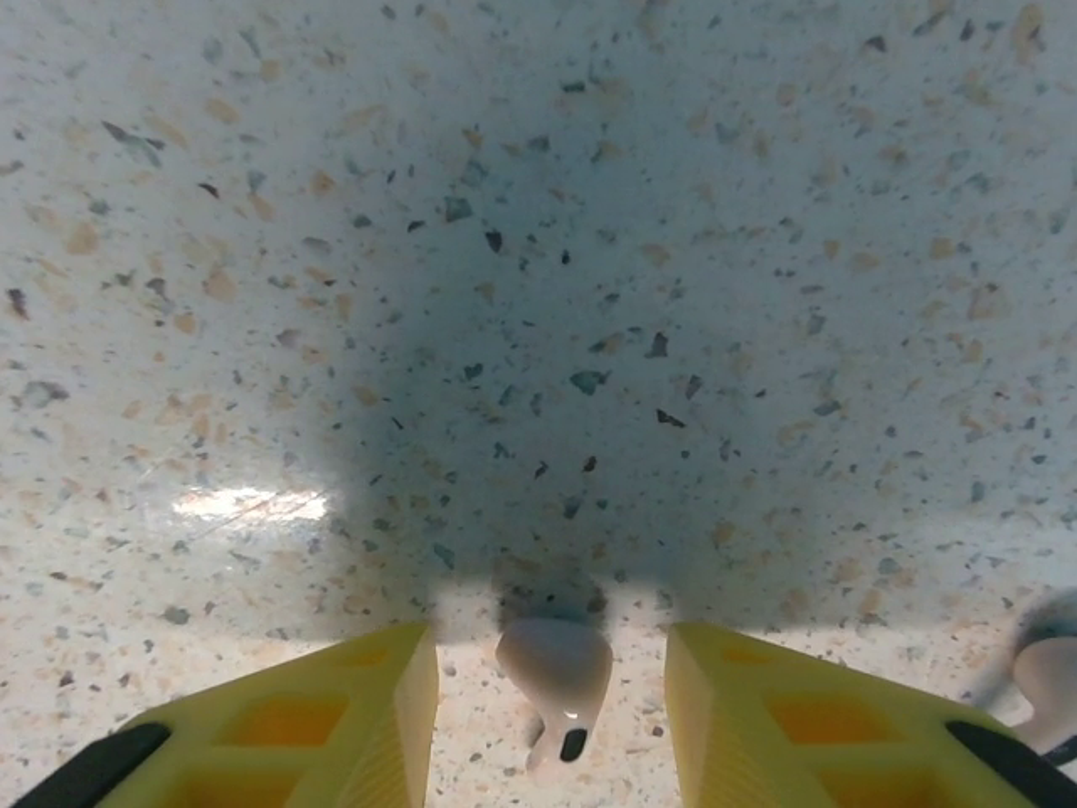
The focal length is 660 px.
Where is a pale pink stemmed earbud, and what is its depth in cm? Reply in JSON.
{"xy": [556, 674], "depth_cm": 9.1}
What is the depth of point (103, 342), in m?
0.082
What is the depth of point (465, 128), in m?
0.074
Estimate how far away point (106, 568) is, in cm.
9.4
